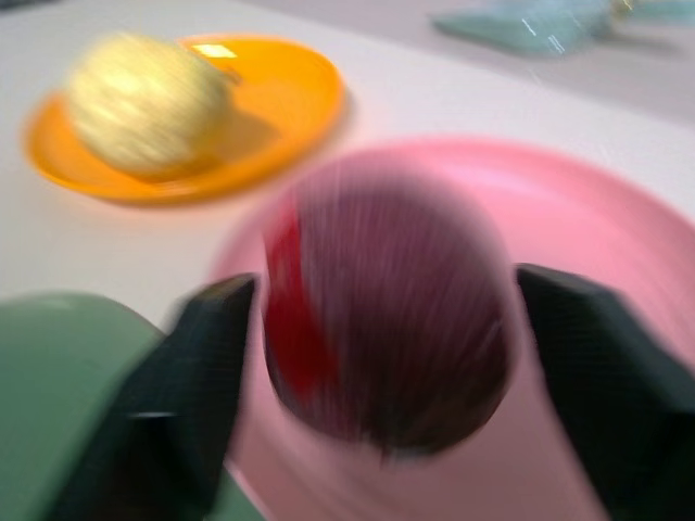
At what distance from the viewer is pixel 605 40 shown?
366 millimetres

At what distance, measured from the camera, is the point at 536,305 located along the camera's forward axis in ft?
0.296

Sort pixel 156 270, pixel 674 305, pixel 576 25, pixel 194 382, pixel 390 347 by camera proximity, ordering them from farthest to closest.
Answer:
pixel 576 25 > pixel 156 270 > pixel 674 305 > pixel 390 347 > pixel 194 382

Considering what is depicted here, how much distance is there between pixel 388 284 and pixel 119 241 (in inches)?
6.72

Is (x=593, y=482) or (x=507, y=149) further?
(x=507, y=149)

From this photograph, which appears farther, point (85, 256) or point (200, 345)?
point (85, 256)

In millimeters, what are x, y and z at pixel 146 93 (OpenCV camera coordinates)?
(-90, -76, 193)

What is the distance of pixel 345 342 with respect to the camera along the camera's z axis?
8.9cm

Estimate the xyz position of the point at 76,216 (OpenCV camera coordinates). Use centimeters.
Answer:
(-14.2, -2.3, 22.6)

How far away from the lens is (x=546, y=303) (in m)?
0.087

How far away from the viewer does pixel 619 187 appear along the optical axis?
183mm

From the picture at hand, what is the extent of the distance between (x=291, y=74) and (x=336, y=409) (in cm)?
27.8

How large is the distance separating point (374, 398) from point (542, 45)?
1.230ft

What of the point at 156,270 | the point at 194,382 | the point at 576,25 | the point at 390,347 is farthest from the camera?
the point at 576,25

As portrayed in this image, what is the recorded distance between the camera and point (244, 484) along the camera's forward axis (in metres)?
0.108

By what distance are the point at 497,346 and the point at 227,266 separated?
0.118 m

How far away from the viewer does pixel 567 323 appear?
80 millimetres

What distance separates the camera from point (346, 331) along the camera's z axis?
8.9 cm

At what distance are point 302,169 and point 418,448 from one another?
18.6 cm

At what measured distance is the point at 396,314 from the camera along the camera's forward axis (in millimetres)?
87

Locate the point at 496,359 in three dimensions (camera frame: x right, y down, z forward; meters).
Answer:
(0.031, 0.020, 0.086)

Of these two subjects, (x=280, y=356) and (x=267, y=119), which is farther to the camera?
(x=267, y=119)
